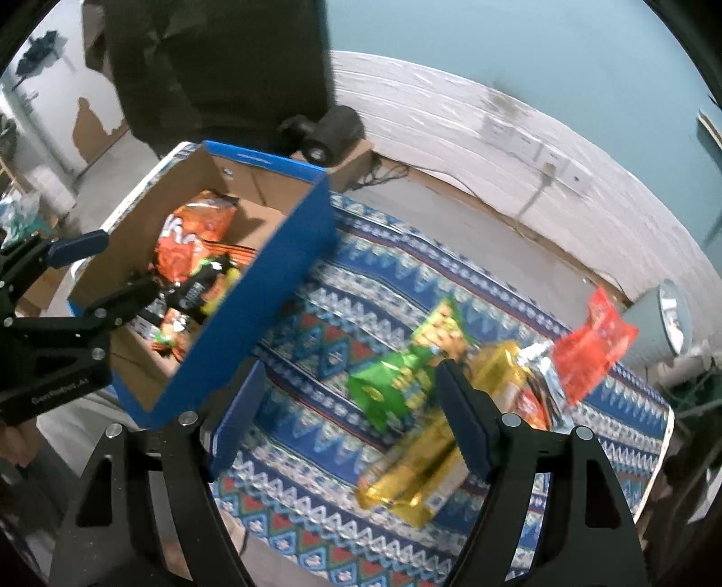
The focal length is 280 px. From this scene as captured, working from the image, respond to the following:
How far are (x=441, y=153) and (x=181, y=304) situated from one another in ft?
2.63

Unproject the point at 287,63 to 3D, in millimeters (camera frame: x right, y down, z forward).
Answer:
(-164, -602, 534)

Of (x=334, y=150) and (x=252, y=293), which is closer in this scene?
(x=252, y=293)

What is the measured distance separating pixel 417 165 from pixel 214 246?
75.8cm

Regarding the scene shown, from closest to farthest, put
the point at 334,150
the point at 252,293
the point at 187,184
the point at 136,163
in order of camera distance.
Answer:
the point at 252,293, the point at 187,184, the point at 334,150, the point at 136,163

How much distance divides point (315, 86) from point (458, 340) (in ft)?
2.67

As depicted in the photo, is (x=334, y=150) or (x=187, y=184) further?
(x=334, y=150)

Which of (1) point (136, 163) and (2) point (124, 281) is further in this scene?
(1) point (136, 163)

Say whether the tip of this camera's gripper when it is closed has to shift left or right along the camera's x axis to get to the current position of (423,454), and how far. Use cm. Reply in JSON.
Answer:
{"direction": "right", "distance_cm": 6.4}

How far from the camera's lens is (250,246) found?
0.36 meters

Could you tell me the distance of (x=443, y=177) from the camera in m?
0.81

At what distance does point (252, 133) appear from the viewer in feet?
2.08

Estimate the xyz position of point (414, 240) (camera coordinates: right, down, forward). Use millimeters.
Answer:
(76, -62, 319)

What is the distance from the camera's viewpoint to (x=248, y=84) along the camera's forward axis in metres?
0.50

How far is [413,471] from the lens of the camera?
8.09 inches

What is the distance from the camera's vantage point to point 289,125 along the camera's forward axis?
70.1cm

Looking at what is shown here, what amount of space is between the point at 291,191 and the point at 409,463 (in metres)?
0.32

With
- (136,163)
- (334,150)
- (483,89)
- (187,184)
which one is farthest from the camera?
(136,163)

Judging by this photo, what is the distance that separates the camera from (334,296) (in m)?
0.31

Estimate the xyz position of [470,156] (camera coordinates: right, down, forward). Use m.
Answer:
(0.352, -0.396, 0.690)

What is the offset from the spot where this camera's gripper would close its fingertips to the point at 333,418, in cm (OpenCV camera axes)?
(-1.8, 8.6, 12.5)

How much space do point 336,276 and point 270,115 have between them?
596mm

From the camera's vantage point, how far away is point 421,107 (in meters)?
0.64

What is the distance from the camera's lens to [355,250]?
34.0 cm

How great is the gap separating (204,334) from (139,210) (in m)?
0.23

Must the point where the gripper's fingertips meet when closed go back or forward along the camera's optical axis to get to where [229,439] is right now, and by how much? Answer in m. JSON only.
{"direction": "back", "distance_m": 0.059}

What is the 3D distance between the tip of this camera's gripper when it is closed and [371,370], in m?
0.11
